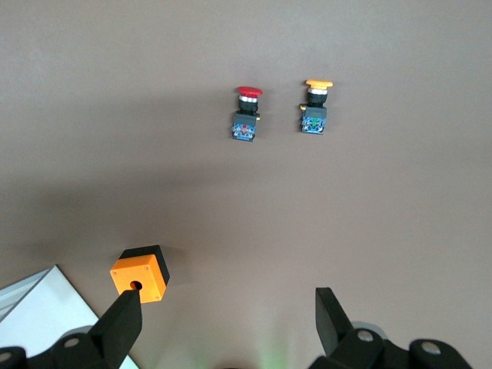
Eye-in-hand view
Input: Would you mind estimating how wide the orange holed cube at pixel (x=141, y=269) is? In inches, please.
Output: 3.8 in
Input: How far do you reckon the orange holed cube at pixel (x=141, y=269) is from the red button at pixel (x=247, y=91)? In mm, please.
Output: 340 mm
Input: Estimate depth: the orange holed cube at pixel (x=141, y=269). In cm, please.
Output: 50.5 cm
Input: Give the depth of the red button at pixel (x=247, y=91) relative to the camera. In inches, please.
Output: 17.1 in
